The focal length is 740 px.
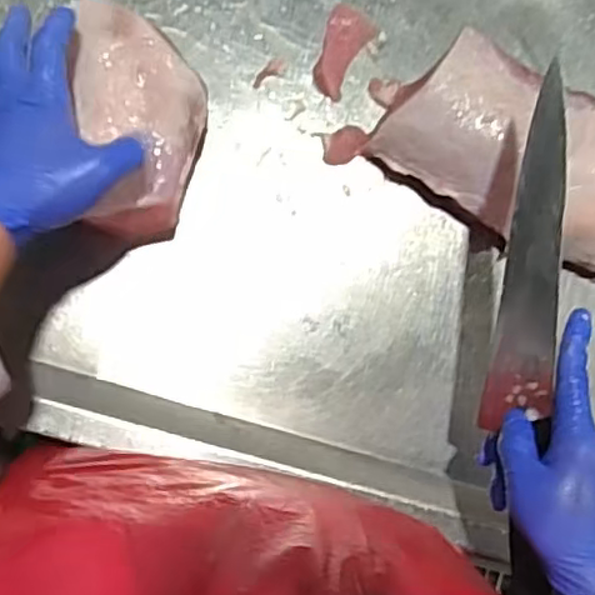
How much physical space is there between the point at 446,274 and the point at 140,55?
0.28m

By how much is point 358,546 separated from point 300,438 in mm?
217

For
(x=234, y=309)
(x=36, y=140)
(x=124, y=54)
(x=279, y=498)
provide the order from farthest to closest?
(x=234, y=309) → (x=124, y=54) → (x=36, y=140) → (x=279, y=498)

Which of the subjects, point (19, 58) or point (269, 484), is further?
point (19, 58)

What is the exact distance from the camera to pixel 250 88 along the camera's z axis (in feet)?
1.98

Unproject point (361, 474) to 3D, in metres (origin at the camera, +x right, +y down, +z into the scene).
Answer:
(0.050, 0.139, 0.573)

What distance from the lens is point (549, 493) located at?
17.57 inches

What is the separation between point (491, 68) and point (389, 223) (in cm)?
13.4

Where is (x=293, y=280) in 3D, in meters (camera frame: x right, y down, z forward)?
(-0.003, -0.012, 0.591)

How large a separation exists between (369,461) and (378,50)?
0.33 m

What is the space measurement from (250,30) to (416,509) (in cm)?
39.7

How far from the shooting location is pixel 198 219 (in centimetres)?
59.4

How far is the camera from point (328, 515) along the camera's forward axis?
40.4cm

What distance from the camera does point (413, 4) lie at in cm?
62.5

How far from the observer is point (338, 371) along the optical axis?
588mm

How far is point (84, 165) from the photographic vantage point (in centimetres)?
45.3

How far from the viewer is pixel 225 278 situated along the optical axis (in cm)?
59.1

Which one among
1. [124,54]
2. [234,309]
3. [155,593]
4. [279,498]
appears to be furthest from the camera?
[234,309]

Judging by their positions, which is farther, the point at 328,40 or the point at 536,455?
the point at 328,40

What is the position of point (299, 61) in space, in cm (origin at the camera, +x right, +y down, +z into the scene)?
(0.1, -18.5, 60.9)

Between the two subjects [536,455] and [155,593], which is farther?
[536,455]

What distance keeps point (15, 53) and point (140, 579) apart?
36.1 centimetres

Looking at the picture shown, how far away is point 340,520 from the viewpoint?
1.310 ft
